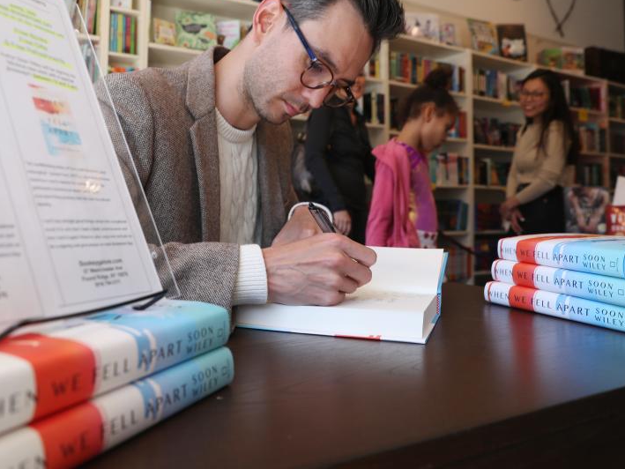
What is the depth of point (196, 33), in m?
3.62
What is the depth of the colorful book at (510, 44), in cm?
536.3
